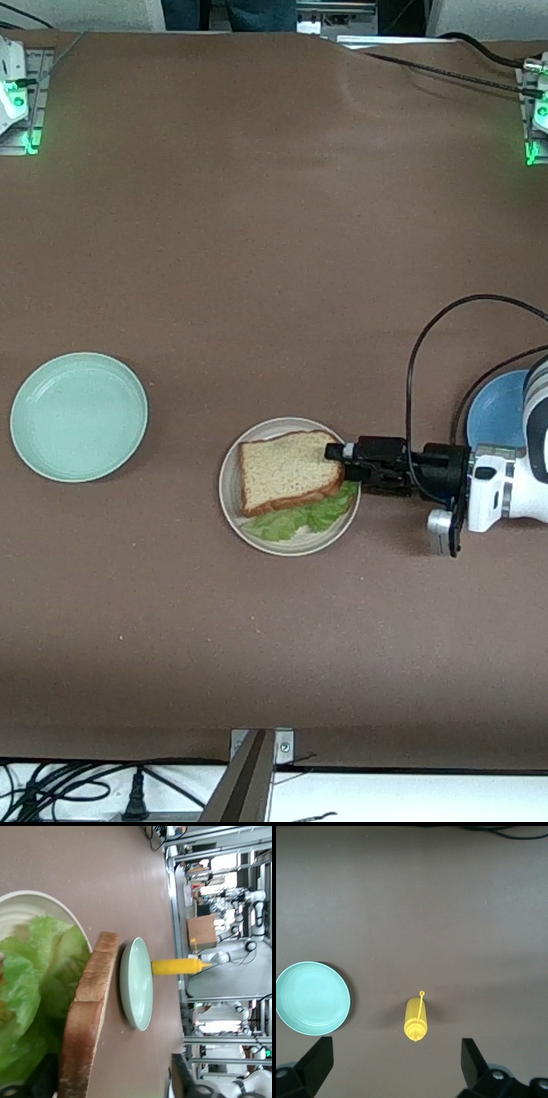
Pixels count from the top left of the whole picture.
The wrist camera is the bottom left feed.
Q1. From the wrist cam's point of view, where is the top slice located at x=87, y=1031 relative to the gripper's aim, horizontally and vertically in cm?
A1. 1.2 cm left, 3.4 cm up

Q2. The lettuce located at x=34, y=1006 right of the gripper? (yes/no)
A2. No

Q3. by how far is the lettuce located at x=34, y=1006 above or below the gripper axis in the wrist cam image
Use cm.
A3. 3.8 cm up

